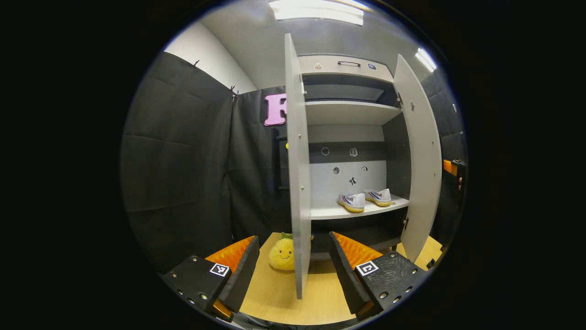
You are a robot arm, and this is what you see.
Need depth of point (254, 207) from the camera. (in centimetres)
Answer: 125.8 centimetres.
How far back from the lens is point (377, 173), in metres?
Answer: 0.742 metres.
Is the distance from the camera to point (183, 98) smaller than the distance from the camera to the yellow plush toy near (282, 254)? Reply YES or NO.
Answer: NO.
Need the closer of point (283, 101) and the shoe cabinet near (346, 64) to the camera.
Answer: The shoe cabinet near (346, 64).
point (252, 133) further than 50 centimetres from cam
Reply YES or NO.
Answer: YES.
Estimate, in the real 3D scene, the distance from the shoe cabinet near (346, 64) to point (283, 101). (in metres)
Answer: 0.831 metres.
